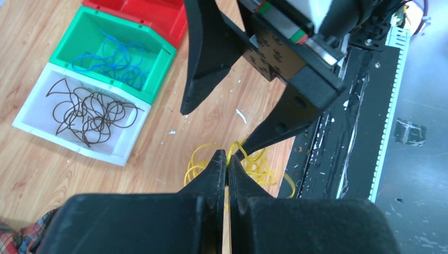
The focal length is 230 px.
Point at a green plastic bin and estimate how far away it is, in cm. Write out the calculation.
Pixel: (83, 38)
Edge pixels: (66, 31), (166, 72)
Apparent size = √((166 − 66)² + (72 − 31)²) = 108 px
Actual size ≈ 18.6 cm
Distance from the camera = focal length × actual size ÷ apparent size = 230 × 18.6 ÷ 108 = 39.6 cm
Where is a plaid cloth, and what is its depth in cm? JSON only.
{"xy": [19, 243], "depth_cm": 36.9}
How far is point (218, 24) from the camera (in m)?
0.16
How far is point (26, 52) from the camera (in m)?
0.48
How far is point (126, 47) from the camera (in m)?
0.47
